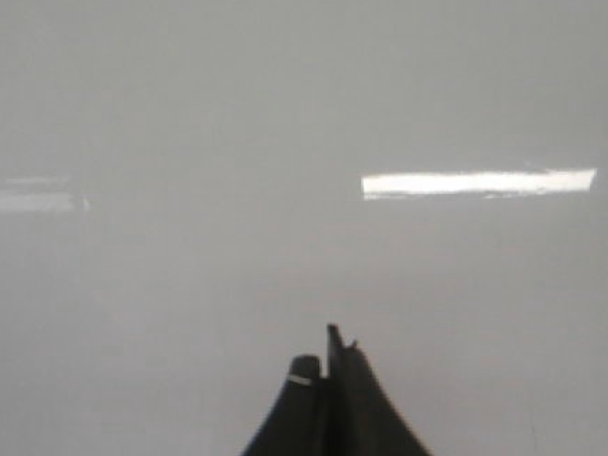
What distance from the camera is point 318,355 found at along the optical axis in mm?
418

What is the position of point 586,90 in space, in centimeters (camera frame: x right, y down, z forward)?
(16.2, -7.9, 39.0)

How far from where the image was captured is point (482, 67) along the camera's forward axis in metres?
0.403

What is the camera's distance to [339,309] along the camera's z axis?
41.6 cm

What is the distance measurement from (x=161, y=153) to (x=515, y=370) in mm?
254

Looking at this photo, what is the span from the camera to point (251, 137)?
0.425 meters

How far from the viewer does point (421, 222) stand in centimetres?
40.8

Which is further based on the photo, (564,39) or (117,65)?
(117,65)

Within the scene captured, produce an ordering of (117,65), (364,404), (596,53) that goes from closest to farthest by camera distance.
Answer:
1. (364,404)
2. (596,53)
3. (117,65)

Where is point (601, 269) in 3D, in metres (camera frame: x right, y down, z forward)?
(0.171, 0.024, 0.391)

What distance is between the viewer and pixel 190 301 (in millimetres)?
432

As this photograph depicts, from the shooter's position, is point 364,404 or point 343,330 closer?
point 364,404

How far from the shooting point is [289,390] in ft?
0.319

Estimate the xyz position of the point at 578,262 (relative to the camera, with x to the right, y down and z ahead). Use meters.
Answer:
(0.158, 0.020, 0.392)

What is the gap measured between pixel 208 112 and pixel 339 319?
0.152 meters

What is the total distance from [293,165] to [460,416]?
18.1 centimetres

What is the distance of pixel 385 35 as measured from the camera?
1.356ft

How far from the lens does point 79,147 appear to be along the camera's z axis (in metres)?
0.445

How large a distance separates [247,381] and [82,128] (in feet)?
0.636

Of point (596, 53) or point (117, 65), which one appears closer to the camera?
point (596, 53)

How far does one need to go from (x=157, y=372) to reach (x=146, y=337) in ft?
0.075

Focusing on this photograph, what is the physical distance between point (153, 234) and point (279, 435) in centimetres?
36.2

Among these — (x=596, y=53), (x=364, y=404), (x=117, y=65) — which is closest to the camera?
(x=364, y=404)
